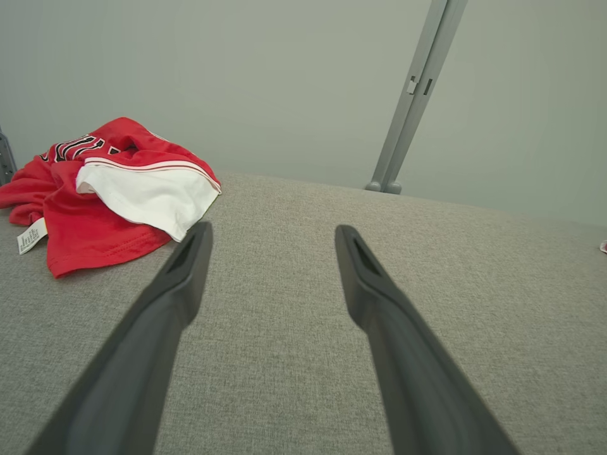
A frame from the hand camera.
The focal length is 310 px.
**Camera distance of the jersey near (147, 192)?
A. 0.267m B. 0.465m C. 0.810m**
A

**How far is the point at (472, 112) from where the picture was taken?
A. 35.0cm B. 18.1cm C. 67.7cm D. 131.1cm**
C

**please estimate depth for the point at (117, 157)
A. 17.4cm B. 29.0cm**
B

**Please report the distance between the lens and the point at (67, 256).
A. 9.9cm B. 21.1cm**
B

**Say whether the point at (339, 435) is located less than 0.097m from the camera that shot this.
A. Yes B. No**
B

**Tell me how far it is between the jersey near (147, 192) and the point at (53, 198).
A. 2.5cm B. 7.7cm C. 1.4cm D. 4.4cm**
B

